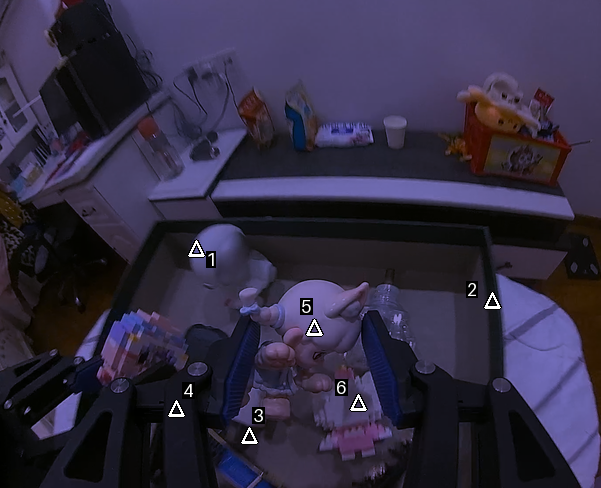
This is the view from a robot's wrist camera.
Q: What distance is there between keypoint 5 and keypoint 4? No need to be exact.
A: Roughly 6 cm in a straight line.
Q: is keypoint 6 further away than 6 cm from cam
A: Yes
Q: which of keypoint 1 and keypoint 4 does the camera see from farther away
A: It's keypoint 1.
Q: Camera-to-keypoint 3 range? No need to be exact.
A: Around 15 cm.
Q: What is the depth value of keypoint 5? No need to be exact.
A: Roughly 10 cm from the viewpoint.
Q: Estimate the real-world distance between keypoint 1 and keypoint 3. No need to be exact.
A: The distance is about 14 cm.
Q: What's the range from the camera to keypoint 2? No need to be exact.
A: Looks like 13 cm.
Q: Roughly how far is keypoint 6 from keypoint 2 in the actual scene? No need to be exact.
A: Straight line: 10 cm.
